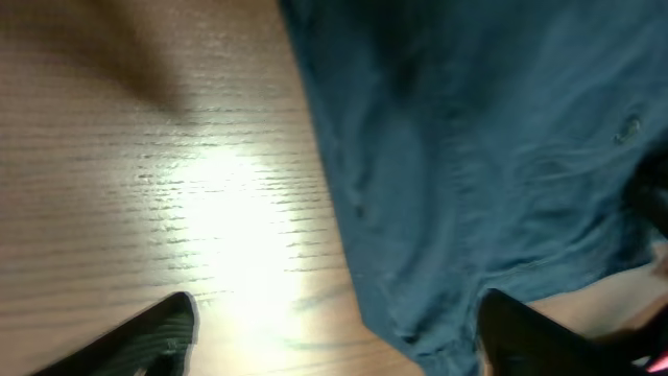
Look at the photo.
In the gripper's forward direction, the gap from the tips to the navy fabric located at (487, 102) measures 9.0 cm.
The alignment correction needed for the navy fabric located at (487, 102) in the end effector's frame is 7.2 cm to the right and 3.8 cm up.
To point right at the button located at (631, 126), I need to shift 17.8 cm to the right and 1.7 cm up.
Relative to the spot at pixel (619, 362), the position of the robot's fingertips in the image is higher.
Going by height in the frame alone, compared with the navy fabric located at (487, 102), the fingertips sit lower.
